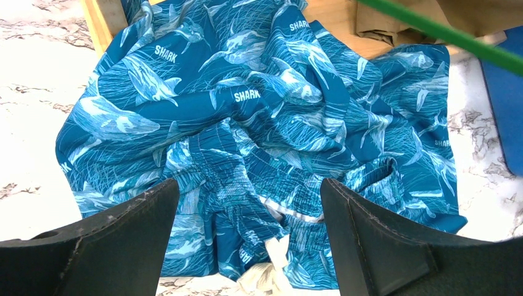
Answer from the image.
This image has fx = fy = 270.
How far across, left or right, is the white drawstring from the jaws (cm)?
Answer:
0.7cm to the right
